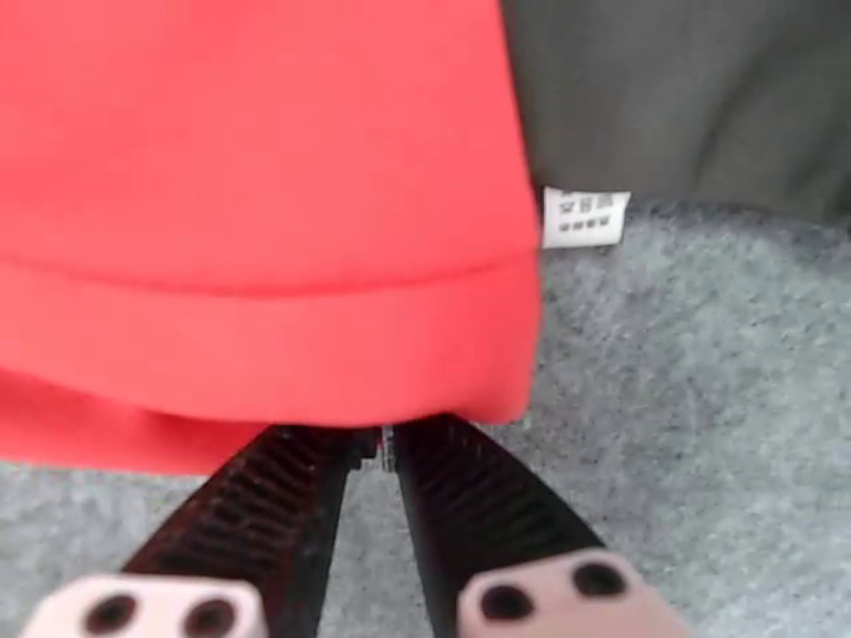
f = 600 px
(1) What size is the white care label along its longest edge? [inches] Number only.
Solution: 0.6
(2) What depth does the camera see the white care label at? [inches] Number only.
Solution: 4.4
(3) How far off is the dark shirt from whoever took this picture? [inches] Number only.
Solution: 3.9
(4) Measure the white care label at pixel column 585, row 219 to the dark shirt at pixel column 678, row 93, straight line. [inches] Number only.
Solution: 1.0
